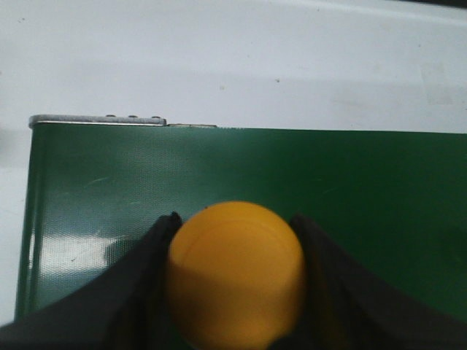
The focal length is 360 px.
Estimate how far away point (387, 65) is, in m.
0.367
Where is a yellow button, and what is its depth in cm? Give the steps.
Location: (236, 281)
Edges: (166, 275), (304, 275)
Size in pixels = 304 - 166 = 138 px
Real size ~ 3.9 cm
Depth = focal length * real size / size in pixels = 360 * 3.9 / 138 = 10.2 cm
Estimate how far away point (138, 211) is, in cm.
21.4
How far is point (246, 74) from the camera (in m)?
0.330
